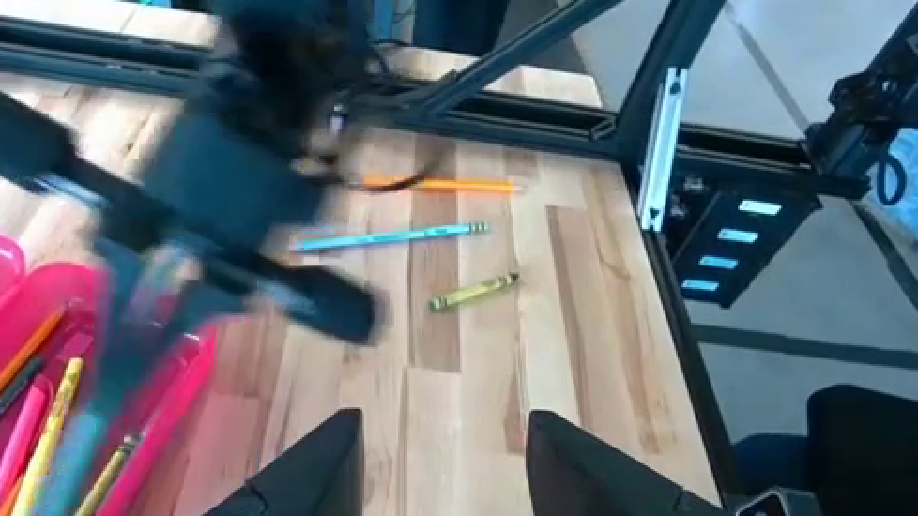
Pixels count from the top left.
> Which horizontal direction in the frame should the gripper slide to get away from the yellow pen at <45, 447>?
right
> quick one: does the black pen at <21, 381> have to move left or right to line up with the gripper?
right
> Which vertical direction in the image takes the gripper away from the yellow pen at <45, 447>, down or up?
up
